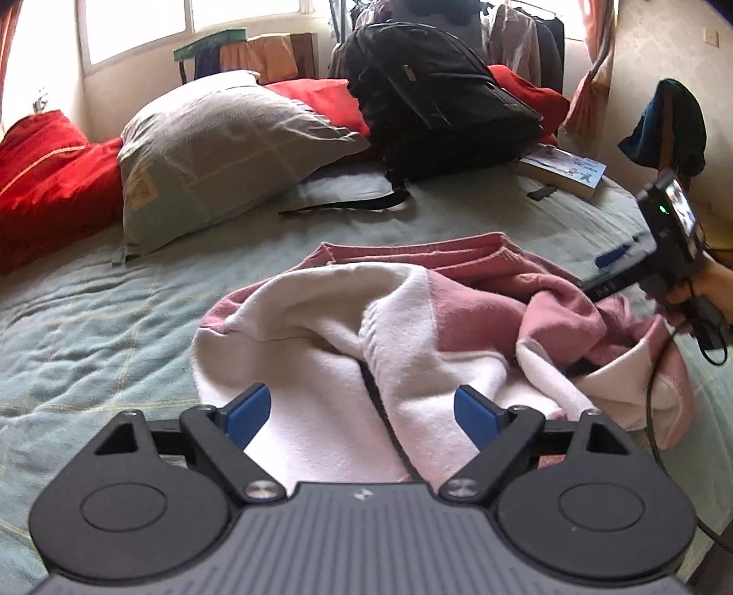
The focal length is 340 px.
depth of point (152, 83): 151.0 centimetres
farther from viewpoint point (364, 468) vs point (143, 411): point (143, 411)
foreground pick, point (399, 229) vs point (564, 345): point (564, 345)
